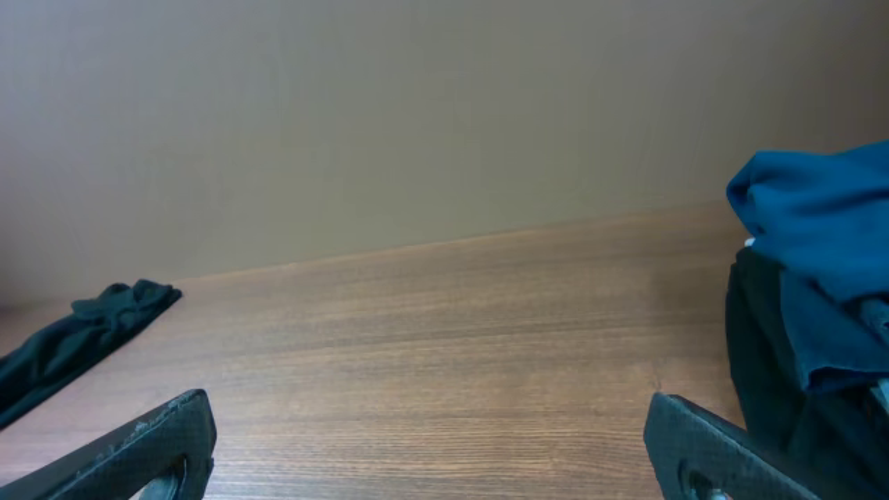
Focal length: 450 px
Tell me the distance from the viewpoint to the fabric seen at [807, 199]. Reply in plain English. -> From where the picture was taken, the fabric seen at [807, 199] is about 0.285 m away.
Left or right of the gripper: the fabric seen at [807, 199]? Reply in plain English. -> Horizontally, the fabric seen at [807, 199] is offset from the gripper to the right.
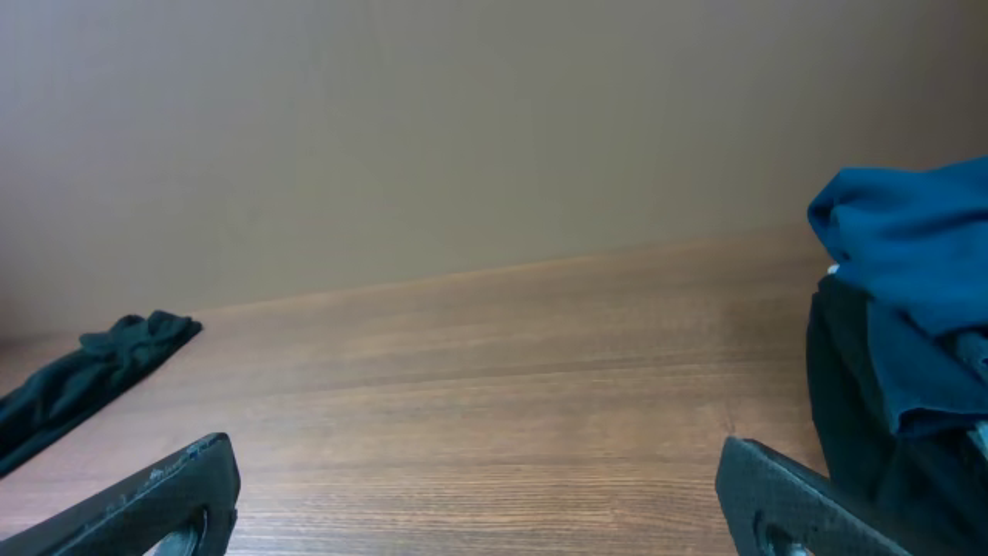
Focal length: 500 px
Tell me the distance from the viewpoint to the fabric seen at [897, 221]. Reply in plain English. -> From where the picture was taken, the fabric seen at [897, 221] is about 0.285 m away.
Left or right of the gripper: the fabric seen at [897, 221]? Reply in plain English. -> Horizontally, the fabric seen at [897, 221] is offset from the gripper to the right.
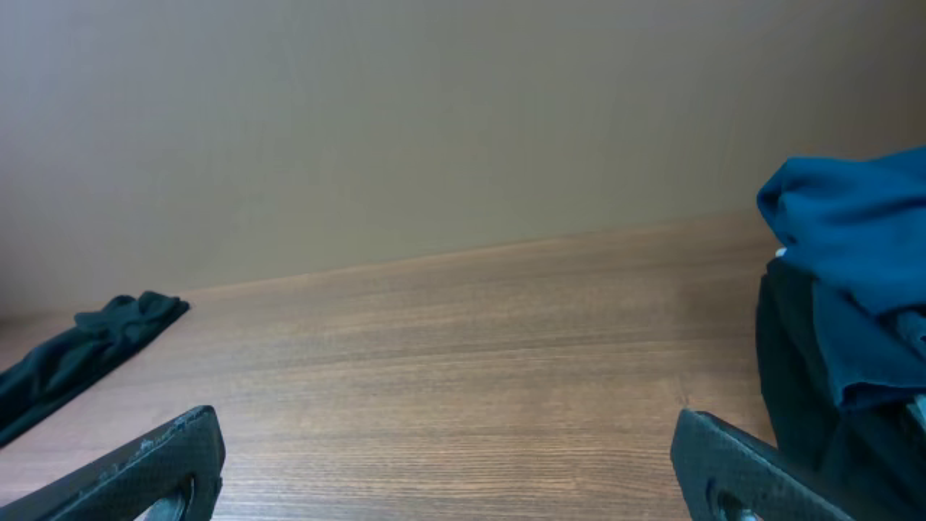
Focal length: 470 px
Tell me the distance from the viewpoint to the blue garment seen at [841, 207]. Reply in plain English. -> From where the picture was taken, the blue garment seen at [841, 207] is about 0.285 m away.
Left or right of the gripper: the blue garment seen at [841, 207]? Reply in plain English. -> Horizontally, the blue garment seen at [841, 207] is offset from the gripper to the right.
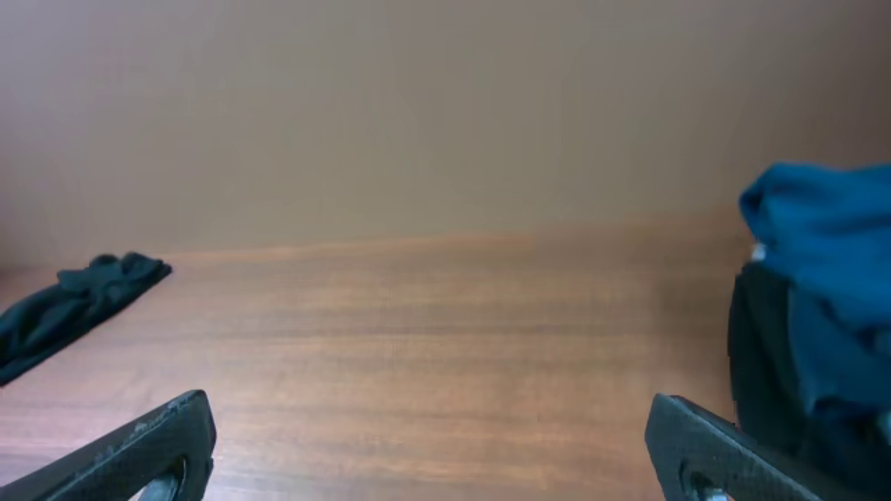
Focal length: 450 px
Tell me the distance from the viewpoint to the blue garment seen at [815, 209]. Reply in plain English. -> From where the picture was taken, the blue garment seen at [815, 209] is about 0.287 m away.
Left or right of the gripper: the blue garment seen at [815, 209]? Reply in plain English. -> Horizontally, the blue garment seen at [815, 209] is offset from the gripper to the right.
